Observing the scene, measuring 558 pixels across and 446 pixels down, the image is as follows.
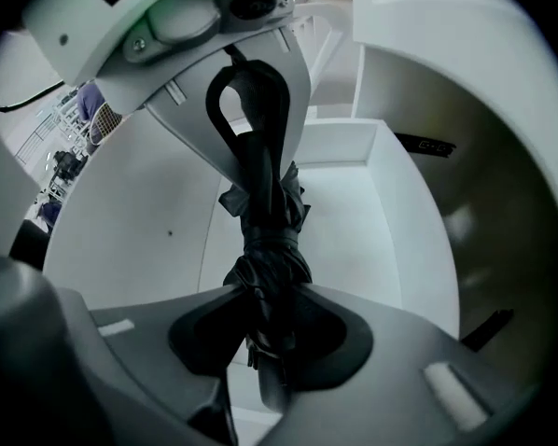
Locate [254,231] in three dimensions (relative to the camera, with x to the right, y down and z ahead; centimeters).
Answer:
(-2.1, 0.8, 11.9)

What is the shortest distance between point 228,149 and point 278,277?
0.103 metres

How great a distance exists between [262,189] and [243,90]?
3.15 inches

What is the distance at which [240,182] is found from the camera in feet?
0.396

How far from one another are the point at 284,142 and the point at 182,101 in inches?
3.06

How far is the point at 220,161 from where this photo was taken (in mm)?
93

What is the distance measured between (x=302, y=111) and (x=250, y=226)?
106 mm

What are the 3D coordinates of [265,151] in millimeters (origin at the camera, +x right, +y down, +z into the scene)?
(-10, -55, 100)

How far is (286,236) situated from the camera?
0.121 meters

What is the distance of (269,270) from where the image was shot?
0.109 metres

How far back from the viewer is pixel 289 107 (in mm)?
84

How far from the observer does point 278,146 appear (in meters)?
0.106

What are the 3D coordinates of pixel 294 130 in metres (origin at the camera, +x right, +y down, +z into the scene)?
(0.013, -0.075, 0.101)

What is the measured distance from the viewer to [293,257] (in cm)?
11.7

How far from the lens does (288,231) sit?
0.403ft

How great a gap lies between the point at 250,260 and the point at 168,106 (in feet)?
0.388

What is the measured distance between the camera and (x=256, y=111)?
0.295ft

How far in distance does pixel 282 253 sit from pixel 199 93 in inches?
4.92
